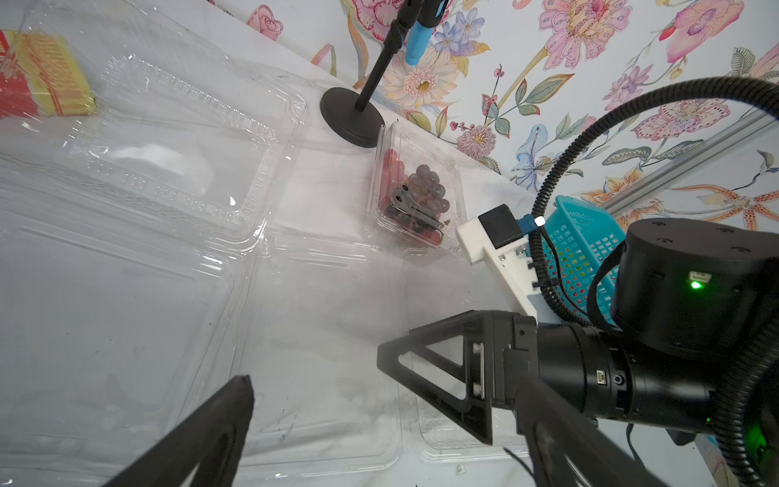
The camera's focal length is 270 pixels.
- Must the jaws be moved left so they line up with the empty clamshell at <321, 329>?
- yes
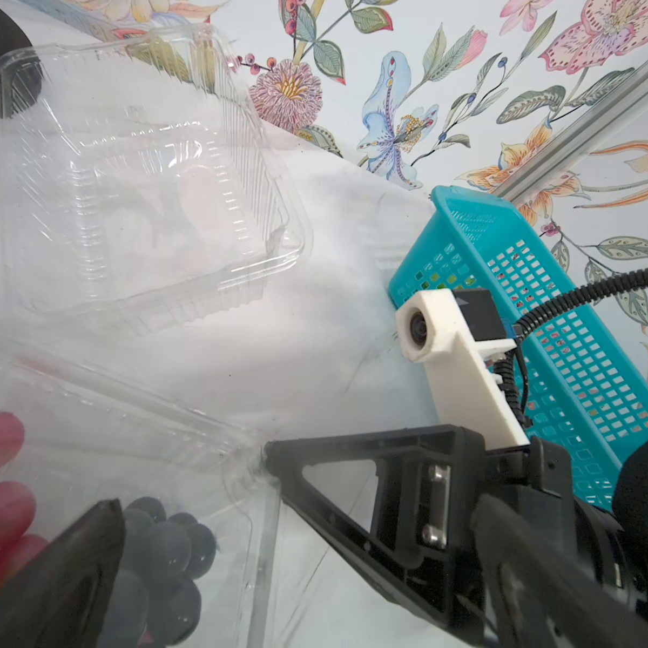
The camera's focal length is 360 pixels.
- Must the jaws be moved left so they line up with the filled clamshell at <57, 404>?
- yes
